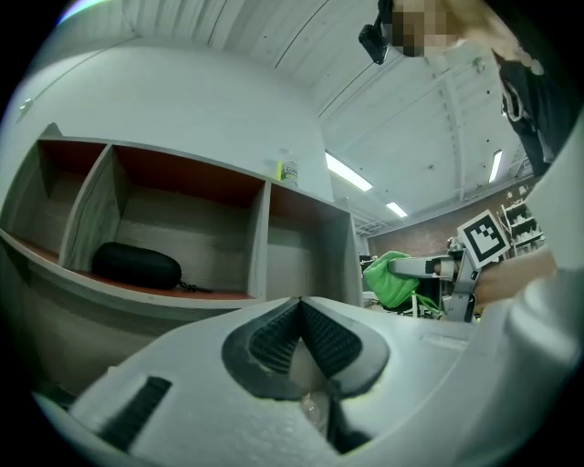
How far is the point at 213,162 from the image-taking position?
0.199m

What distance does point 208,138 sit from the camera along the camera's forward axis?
13.25 inches

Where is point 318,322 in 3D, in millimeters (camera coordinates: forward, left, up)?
(83, -16, -63)

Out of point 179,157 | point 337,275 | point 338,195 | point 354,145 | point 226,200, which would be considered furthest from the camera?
point 338,195

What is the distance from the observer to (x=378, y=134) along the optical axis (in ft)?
5.160

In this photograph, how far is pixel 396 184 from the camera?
2.573 metres

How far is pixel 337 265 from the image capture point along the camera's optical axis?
1.282ft

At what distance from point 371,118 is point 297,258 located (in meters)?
2.088

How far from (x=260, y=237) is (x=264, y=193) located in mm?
82

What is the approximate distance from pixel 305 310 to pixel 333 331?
0.032 meters

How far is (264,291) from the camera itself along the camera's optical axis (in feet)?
0.617

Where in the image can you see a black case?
(135, 265)

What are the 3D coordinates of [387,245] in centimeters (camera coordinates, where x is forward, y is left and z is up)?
(451.8, -341.2, -54.2)

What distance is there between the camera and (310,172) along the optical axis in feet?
1.805

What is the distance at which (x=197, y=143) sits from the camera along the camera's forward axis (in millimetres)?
313

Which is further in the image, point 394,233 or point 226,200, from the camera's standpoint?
point 394,233

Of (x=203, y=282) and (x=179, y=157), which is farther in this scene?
(x=203, y=282)

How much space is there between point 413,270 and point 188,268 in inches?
16.02
